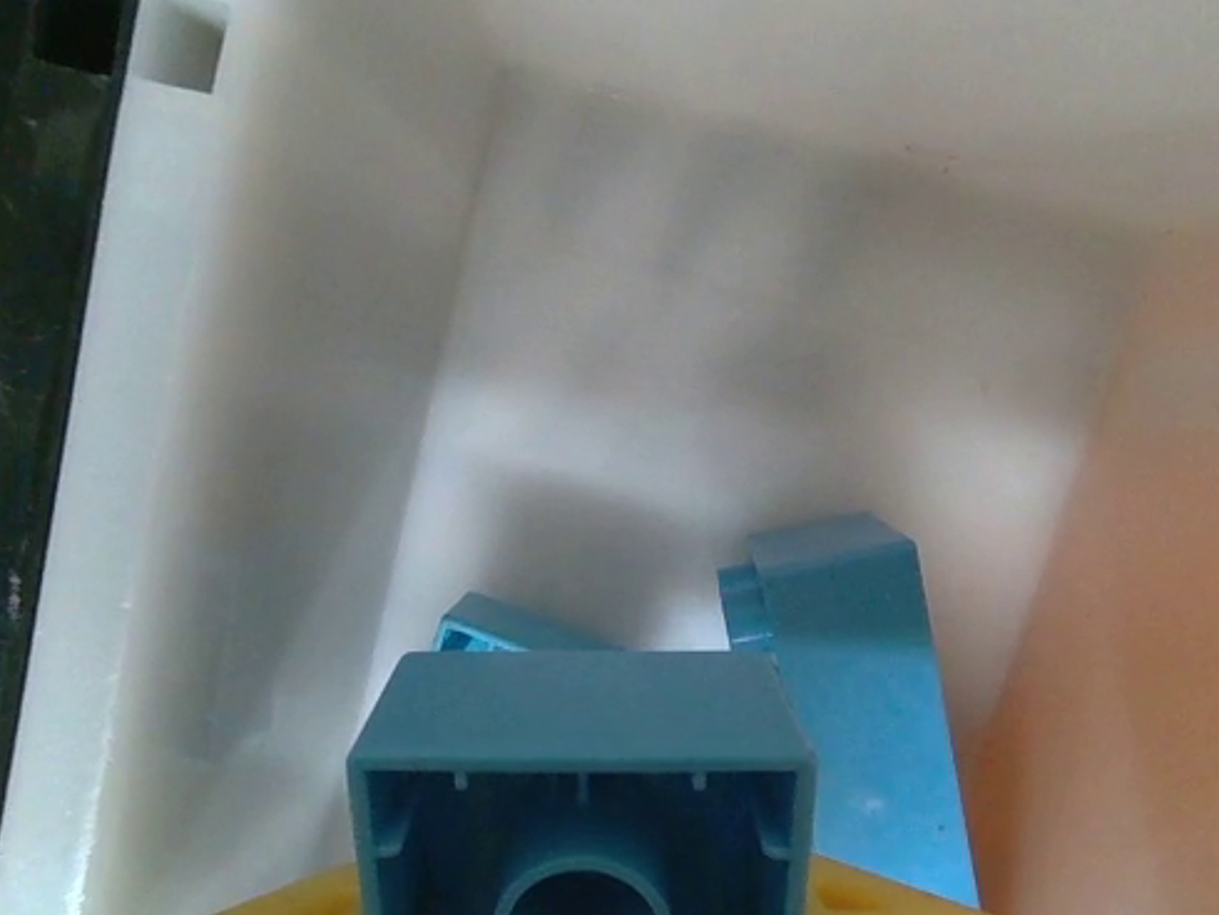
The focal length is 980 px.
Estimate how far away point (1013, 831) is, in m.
0.143
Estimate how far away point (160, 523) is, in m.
0.085
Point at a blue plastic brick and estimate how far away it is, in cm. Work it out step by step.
Pixel: (585, 824)
Endpoints: (364, 890), (802, 890)
Size in the image = 802 - 364 = 438 px
True size ≈ 3.1 cm
Depth = focal length × true size / size in the image = 980 × 3.1 / 438 = 6.9 cm
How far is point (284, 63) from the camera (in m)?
0.084
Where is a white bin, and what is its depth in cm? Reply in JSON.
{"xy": [541, 269], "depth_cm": 14.8}
